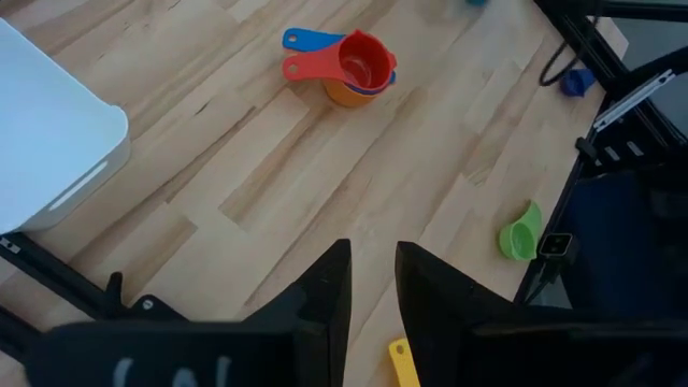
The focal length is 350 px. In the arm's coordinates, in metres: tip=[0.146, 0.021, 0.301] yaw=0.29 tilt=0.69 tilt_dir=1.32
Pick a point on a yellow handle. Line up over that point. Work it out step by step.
Yellow handle: pixel (400, 349)
Where the gripper would land: (246, 271)
Error right in the image ≈ 0.197 m
Error up in the image ≈ -0.098 m
Image right, in the arm's axes = (cos(yaw), sin(yaw)) = (cos(0.29), sin(0.29)) = (0.958, 0.286)
Image up, in the arm's axes = (-sin(yaw), cos(yaw)) = (-0.286, 0.958)
Move = error right × image right + error up × image up = 0.197 × (0.958, 0.286) + (-0.098) × (-0.286, 0.958) = (0.217, -0.038) m
New position = tip + move = (0.146, 0.021) + (0.217, -0.038) = (0.363, -0.017) m
Distance to move = √(0.217² + (-0.038)²) = 0.220 m
Lined up to begin with (within 0.02 m)? 0.220 ≥ 0.02, so no
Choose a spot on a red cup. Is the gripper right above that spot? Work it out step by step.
Red cup: pixel (357, 62)
Where the gripper would land: (246, 271)
Error right in the image ≈ 0.127 m
Error up in the image ≈ 0.281 m
Image right, in the arm's axes = (cos(yaw), sin(yaw)) = (cos(0.29), sin(0.29)) = (0.958, 0.286)
Image up, in the arm's axes = (-sin(yaw), cos(yaw)) = (-0.286, 0.958)
Move = error right × image right + error up × image up = 0.127 × (0.958, 0.286) + 0.281 × (-0.286, 0.958) = (0.041, 0.306) m
New position = tip + move = (0.146, 0.021) + (0.041, 0.306) = (0.187, 0.327) m
Distance to move = √(0.041² + 0.306²) = 0.309 m
Lined up (within 0.02 m)? 0.309 ≥ 0.02, so no
